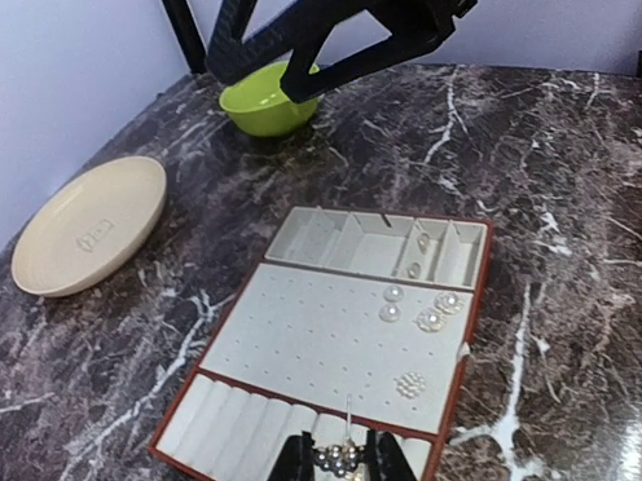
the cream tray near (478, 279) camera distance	254 mm
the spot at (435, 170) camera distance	368 mm
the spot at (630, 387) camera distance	198 mm
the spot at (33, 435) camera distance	275 mm
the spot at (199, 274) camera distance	354 mm
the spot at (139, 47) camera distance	660 mm
